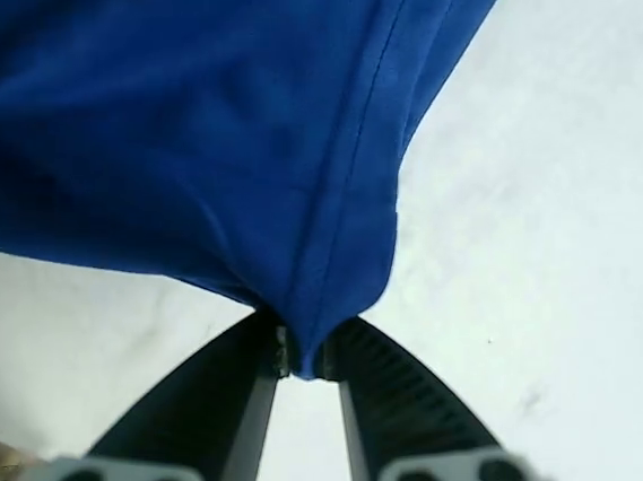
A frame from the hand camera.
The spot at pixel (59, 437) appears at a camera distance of 233 millimetres.
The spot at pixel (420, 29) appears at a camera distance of 148 millimetres.
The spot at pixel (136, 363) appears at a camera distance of 215 millimetres.
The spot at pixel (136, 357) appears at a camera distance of 213 millimetres.
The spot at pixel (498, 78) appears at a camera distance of 166 millimetres.
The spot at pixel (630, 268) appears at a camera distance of 194 millimetres.
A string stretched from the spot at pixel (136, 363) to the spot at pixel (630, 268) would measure 201 millimetres.
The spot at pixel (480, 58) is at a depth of 163 millimetres.
